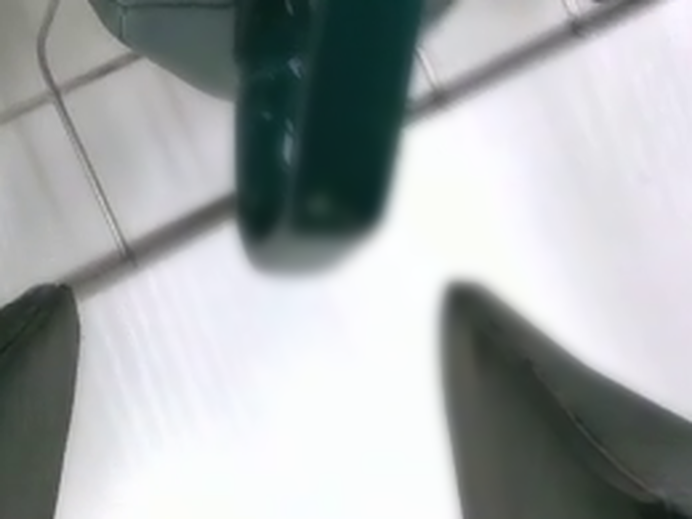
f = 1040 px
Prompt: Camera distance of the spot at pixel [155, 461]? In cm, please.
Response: Approximately 26 centimeters

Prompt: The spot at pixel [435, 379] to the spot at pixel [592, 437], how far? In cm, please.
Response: Approximately 19 centimeters

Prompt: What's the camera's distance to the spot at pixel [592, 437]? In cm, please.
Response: Approximately 9 centimeters

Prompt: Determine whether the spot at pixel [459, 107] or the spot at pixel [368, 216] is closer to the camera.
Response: The spot at pixel [368, 216]

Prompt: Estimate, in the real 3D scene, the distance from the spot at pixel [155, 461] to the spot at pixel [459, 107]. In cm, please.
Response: Approximately 12 centimeters

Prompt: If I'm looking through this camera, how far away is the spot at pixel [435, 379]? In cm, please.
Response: Approximately 28 centimeters

